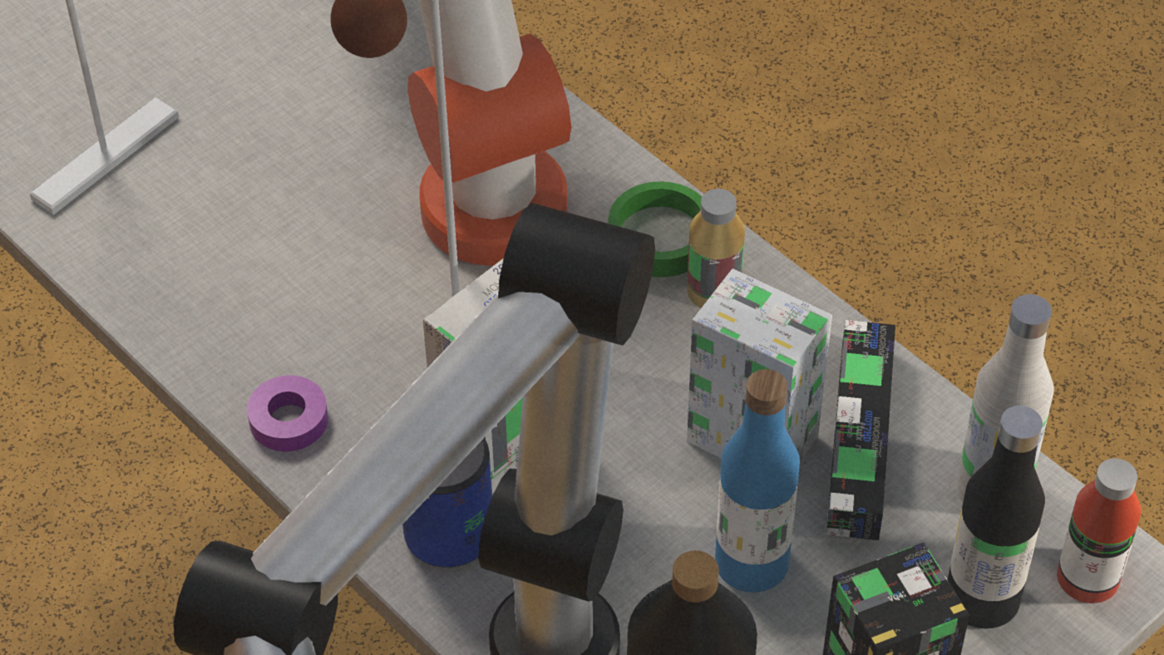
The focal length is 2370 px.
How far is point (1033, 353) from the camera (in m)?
1.806
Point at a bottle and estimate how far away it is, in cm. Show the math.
Location: (1100, 534)
Edge pixels: (1070, 521), (1132, 539)
Size in the image = √((1132 − 1070)² + (539 − 521)²) = 65 px
Physical size ≈ 4.9 cm
Depth = focal length × physical size / size in the image = 2370 × 4.9 / 65 = 178.7 cm
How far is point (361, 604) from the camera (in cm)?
292.2
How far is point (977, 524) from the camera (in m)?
1.786
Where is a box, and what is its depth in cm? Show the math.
Location: (749, 344)
Edge pixels: (690, 359), (824, 374)
Size in the image = √((824 − 690)² + (374 − 359)²) = 135 px
Physical size ≈ 11.0 cm
Depth = focal length × physical size / size in the image = 2370 × 11.0 / 135 = 193.1 cm
